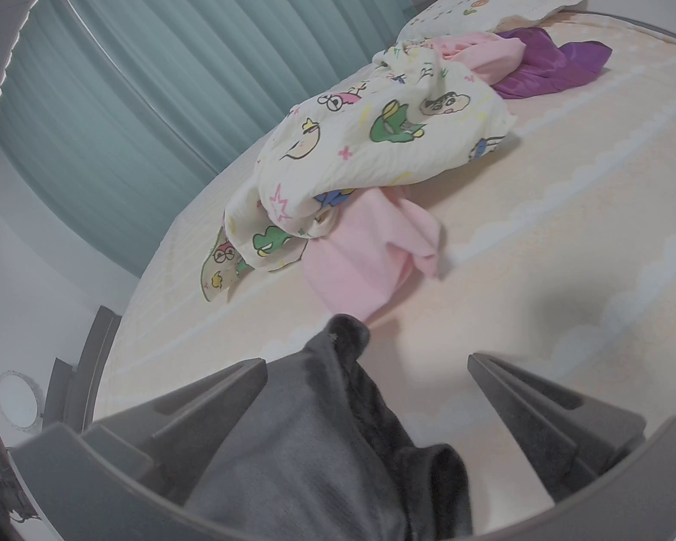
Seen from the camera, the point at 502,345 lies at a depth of 8.5 centimetres.
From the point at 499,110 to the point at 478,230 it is 9.3 centimetres.
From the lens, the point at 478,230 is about 12.0 centimetres away.
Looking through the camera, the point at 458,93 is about 13.1 centimetres away.
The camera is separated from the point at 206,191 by 98.0 centimetres.
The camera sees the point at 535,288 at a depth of 8.6 centimetres.
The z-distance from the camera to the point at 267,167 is 14.2 centimetres.
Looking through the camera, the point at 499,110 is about 10.7 centimetres away.
